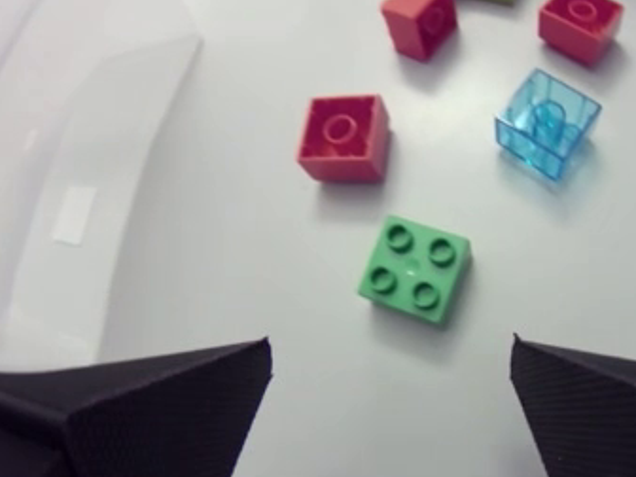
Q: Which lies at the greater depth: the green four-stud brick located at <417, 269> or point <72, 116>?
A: Point <72, 116>.
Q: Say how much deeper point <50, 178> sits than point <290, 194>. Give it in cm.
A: About 9.5 centimeters.
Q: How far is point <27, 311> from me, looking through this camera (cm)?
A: About 25.9 centimeters.
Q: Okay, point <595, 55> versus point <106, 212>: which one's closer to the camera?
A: Point <595, 55>.
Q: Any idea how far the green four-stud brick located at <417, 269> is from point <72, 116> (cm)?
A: About 31.3 centimeters.
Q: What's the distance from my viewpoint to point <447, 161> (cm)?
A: About 17.2 centimeters.
